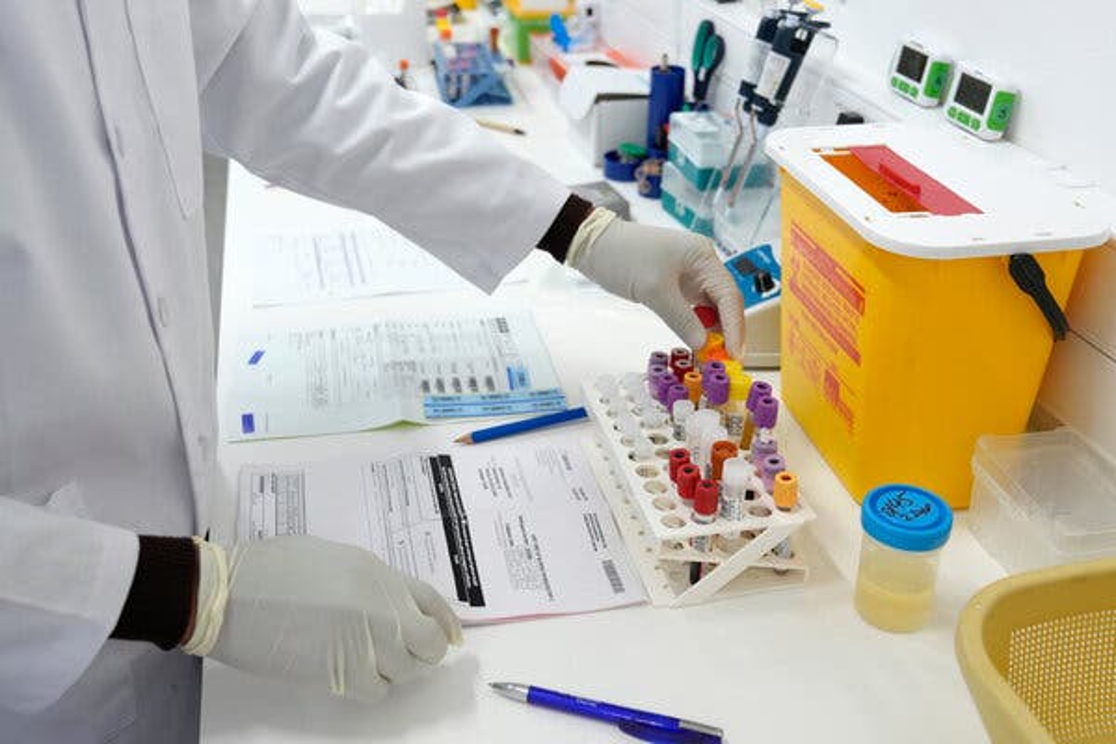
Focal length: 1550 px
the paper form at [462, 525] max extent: 28.4 centimeters
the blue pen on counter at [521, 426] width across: 0.9 centimeters
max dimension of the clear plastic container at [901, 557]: 9.7 centimeters
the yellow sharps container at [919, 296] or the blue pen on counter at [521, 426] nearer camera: the yellow sharps container
